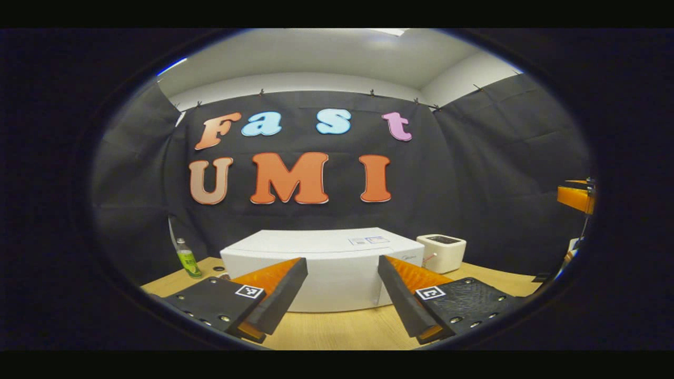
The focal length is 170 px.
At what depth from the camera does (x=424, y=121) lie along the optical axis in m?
0.71

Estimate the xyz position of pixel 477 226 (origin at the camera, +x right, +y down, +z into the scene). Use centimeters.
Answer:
(74.0, 20.1, 64.1)

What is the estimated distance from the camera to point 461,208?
675mm

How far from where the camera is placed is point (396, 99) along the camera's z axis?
0.71 meters

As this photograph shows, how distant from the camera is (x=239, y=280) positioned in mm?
78

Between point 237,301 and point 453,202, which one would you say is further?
point 453,202

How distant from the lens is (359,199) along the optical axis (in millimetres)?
677

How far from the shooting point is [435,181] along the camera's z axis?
2.251 ft

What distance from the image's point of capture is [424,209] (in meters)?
0.68

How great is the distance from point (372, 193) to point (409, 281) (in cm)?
59.9

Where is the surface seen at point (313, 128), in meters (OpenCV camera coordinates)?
(-0.103, -0.317, 0.672)

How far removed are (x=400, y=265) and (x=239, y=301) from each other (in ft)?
0.36

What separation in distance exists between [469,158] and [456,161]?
3.73 inches

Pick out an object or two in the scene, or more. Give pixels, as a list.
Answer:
- green bottle (188, 258)
- white microwave (321, 262)
- white toaster (441, 253)
- wooden table (337, 332)

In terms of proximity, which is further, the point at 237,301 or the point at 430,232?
the point at 430,232

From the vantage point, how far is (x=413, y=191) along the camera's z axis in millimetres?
687

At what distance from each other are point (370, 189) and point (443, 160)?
0.41m
